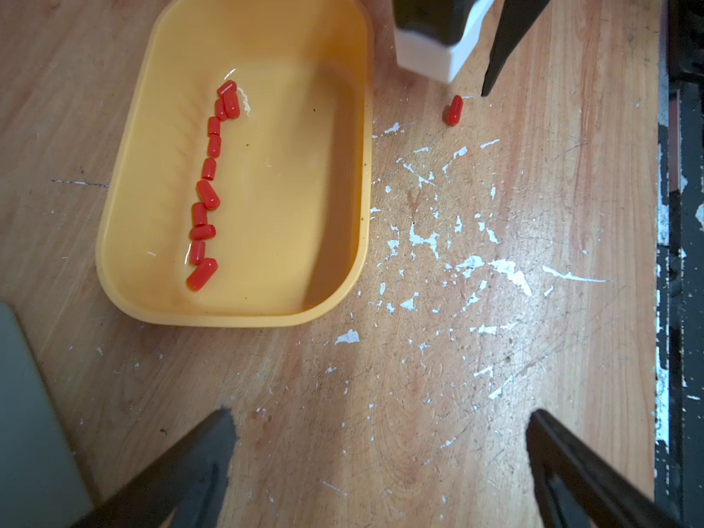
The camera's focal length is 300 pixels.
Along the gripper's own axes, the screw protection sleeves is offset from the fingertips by 14 cm left, 3 cm up and 19 cm forward.
